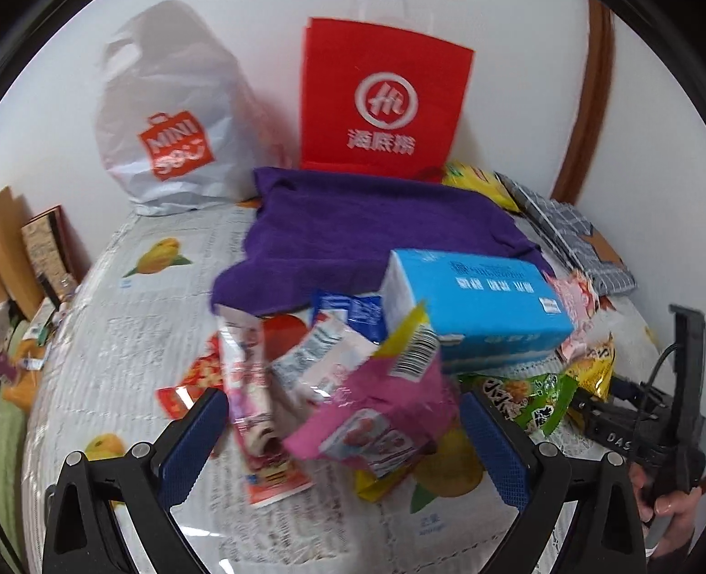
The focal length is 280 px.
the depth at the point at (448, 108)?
The point at (448, 108) sits 328 millimeters from the camera.

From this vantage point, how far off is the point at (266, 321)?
From where the picture was taken, the point at (266, 321) is about 218 millimeters away.

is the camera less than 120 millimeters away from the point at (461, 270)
nope

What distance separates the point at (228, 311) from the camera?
The distance between the lens and the point at (228, 311) is 164 millimeters.

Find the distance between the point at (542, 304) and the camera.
The point at (542, 304) appears at a camera distance of 190 millimeters.

